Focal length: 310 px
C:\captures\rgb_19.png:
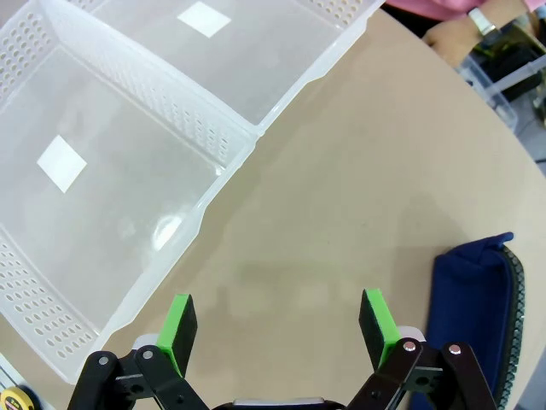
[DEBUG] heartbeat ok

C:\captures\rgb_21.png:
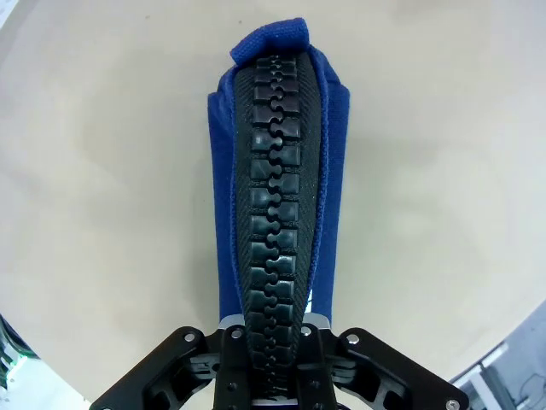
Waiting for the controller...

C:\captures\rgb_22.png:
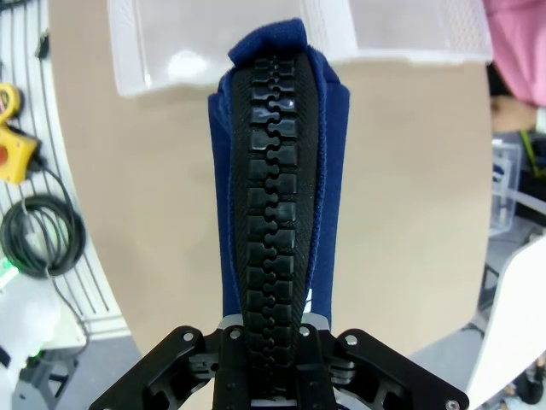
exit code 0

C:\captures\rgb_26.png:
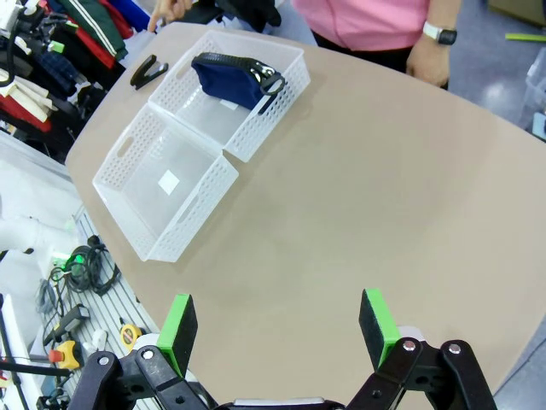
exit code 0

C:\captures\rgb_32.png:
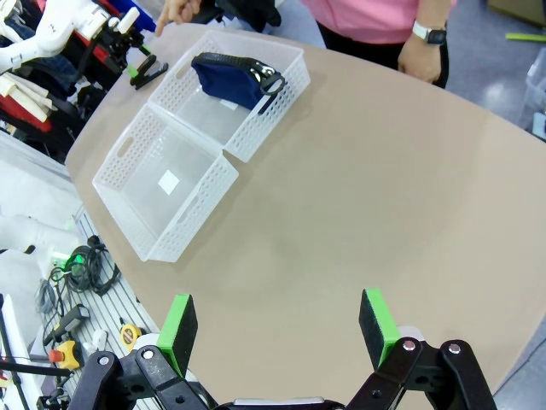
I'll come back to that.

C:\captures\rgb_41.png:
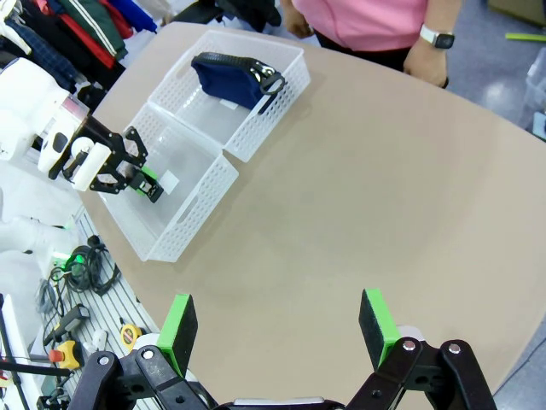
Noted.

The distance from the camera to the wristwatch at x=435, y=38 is 428 millimetres.
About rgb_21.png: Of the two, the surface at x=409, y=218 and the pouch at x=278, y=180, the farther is the surface at x=409, y=218.
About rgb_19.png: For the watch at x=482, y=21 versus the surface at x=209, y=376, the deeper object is the watch at x=482, y=21.
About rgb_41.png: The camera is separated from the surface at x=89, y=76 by 1553 millimetres.
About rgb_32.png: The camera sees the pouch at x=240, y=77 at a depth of 502 millimetres.
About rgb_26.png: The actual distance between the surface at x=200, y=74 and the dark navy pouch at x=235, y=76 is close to 112 millimetres.
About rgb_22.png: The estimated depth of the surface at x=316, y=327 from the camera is 115 millimetres.
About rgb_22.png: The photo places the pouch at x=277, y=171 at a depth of 78 millimetres.
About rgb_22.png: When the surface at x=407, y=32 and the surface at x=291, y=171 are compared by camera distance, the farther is the surface at x=407, y=32.
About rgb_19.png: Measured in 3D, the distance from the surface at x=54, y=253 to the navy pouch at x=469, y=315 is 384 millimetres.
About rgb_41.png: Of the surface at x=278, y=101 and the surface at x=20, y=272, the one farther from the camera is the surface at x=20, y=272.
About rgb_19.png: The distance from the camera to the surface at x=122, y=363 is 90 millimetres.
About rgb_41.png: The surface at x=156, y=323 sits 498 millimetres from the camera.
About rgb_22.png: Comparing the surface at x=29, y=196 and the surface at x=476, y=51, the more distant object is the surface at x=29, y=196.
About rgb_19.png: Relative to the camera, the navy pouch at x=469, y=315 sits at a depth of 235 millimetres.
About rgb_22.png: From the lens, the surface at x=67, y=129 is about 288 millimetres away.
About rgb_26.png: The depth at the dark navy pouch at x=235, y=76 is 514 millimetres.
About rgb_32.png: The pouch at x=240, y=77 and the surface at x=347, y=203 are 284 millimetres apart.
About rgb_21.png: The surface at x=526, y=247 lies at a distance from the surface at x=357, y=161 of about 163 millimetres.
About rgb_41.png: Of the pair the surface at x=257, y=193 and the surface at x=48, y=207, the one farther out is the surface at x=48, y=207.
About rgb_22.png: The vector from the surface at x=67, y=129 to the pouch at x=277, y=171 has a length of 324 millimetres.
